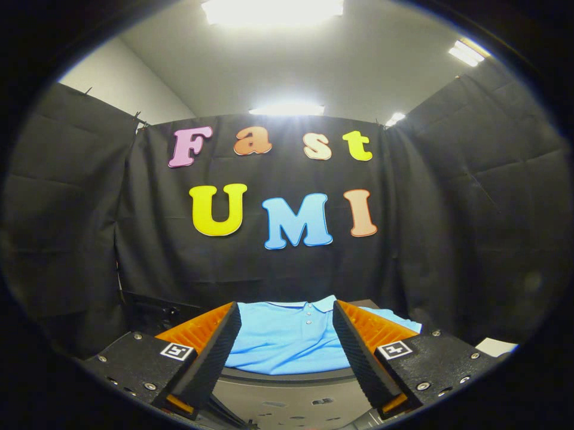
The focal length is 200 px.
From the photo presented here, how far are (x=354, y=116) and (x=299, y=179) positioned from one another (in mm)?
2404

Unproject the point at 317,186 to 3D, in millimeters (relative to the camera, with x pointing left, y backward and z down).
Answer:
(-165, -1039, -180)

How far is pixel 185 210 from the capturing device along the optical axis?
971 millimetres

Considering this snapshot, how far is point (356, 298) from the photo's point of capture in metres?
0.907

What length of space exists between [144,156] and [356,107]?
2.757 metres

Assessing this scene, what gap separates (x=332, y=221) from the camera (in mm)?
993

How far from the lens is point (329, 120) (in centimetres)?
116.7

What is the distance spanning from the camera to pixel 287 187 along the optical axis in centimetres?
104.1

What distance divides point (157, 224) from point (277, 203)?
2.246 feet

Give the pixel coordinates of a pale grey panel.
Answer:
(292,406)

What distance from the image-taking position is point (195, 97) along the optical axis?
6.391ft

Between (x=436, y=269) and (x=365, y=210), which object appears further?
(x=365, y=210)

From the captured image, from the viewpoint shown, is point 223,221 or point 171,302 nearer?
point 171,302

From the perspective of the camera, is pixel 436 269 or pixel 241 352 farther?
pixel 436 269

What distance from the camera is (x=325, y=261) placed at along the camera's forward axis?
95.4cm

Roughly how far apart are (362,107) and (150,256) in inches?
123.81

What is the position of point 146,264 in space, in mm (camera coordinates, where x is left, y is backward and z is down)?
(769, -830, 299)

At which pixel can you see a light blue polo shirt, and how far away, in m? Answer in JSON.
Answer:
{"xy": [286, 340], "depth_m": 0.267}

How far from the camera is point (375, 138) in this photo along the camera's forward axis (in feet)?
3.663
